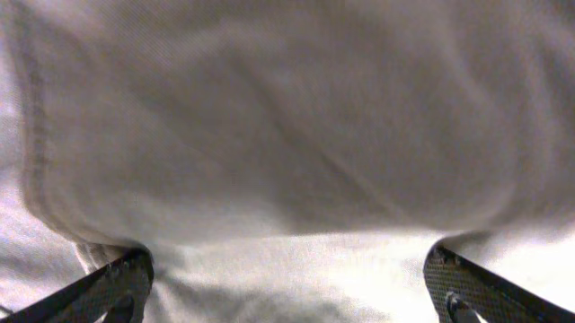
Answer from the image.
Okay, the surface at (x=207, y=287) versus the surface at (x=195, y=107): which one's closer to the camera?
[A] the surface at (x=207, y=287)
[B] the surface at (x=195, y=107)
B
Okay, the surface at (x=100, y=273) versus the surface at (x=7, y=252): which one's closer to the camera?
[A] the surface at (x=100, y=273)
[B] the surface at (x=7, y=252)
A
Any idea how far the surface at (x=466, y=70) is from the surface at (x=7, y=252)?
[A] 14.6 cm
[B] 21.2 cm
A
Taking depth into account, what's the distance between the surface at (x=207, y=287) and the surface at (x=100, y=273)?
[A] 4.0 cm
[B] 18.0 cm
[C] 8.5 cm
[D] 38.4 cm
A
